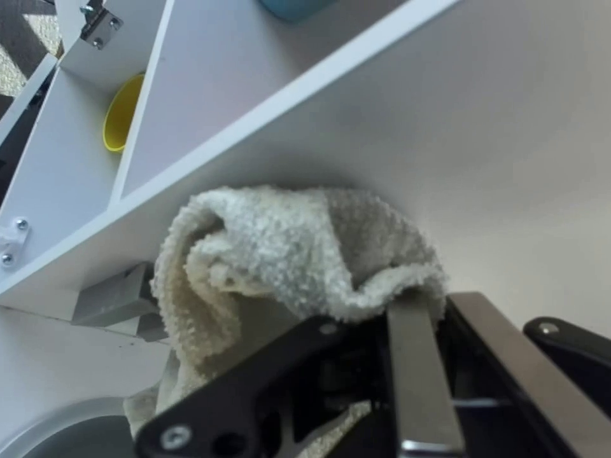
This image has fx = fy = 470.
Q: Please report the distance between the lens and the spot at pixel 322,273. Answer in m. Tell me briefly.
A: Somewhere near 0.119 meters.
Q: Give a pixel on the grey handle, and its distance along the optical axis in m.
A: 116,295, 0.197 meters
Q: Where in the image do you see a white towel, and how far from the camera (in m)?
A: 287,249, 0.119 meters
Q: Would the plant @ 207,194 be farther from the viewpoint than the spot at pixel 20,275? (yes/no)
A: This image doesn't seem to have a plant in it.
